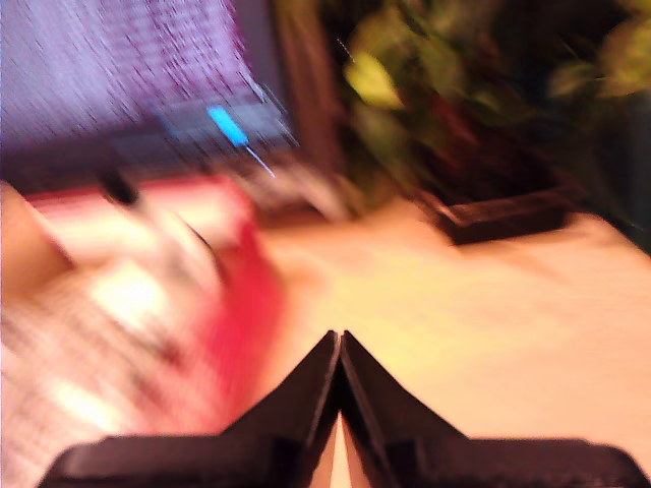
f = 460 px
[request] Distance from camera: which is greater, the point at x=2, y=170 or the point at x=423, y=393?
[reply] the point at x=2, y=170
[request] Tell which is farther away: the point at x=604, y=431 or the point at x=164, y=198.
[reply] the point at x=164, y=198
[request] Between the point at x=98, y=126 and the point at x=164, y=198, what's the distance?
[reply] 13.9 centimeters
